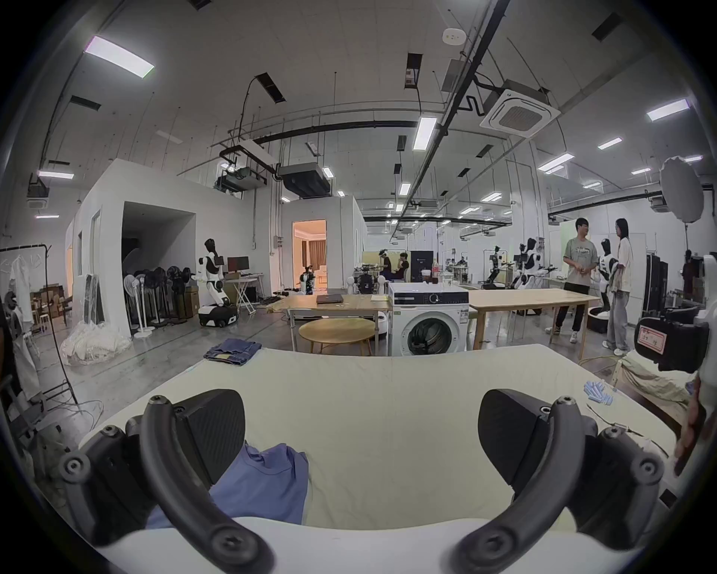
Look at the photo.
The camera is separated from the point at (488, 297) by 1.703 metres.
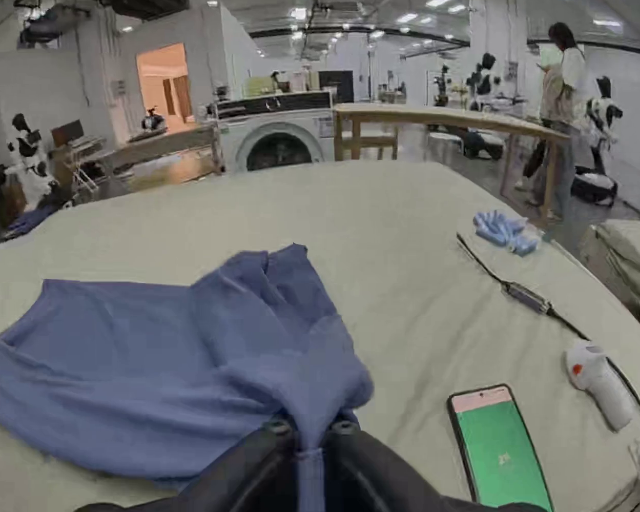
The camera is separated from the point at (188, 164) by 2.019 metres.
